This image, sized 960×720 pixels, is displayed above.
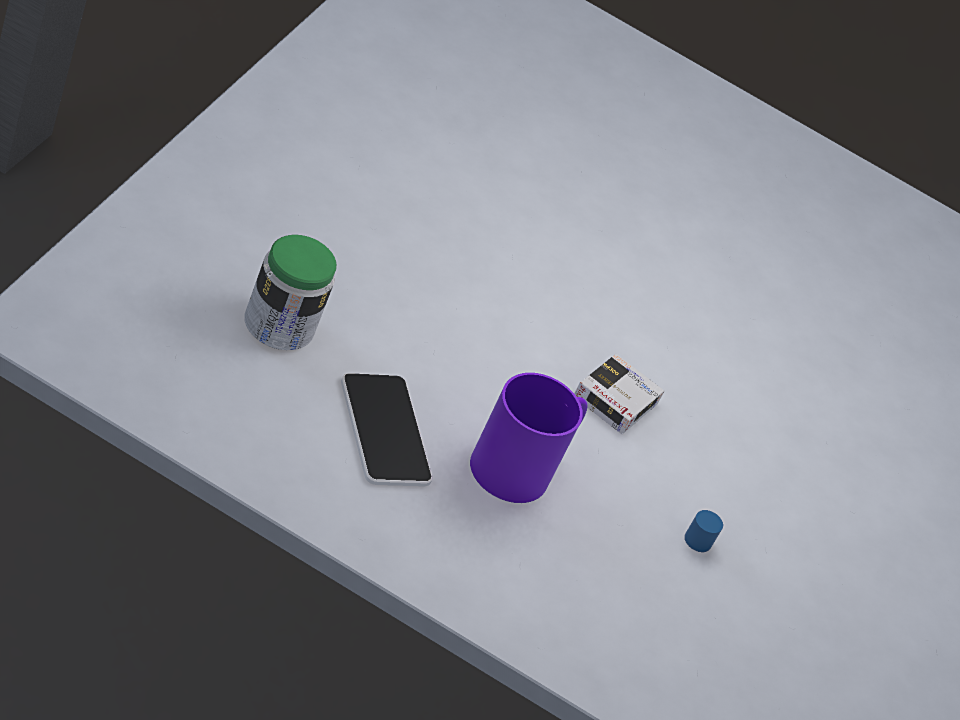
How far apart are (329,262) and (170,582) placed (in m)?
1.092

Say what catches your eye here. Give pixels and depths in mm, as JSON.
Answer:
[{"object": "jar", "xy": [291, 292], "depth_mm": 2544}, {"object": "cylinder", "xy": [703, 531], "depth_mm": 2578}]

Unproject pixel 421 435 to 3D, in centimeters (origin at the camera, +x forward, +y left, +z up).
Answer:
(258.7, 6.4, -8.2)

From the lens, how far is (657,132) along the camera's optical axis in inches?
122.51

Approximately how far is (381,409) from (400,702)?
3.367 ft

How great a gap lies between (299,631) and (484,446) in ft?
3.532

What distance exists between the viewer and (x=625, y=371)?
2.727m

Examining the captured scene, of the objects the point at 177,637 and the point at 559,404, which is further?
the point at 177,637

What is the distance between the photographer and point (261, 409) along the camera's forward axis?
2.538m

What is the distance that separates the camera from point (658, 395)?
2717mm

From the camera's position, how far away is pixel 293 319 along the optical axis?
257.0 centimetres

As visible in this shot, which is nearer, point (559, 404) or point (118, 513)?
point (559, 404)

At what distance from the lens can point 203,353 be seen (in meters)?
2.568

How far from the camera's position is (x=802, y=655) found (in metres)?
2.540

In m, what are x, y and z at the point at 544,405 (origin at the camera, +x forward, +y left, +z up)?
(2.576, -0.070, -0.049)

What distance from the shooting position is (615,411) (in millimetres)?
2679

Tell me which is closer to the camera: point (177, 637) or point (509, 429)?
point (509, 429)

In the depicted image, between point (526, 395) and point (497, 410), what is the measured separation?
0.209 ft
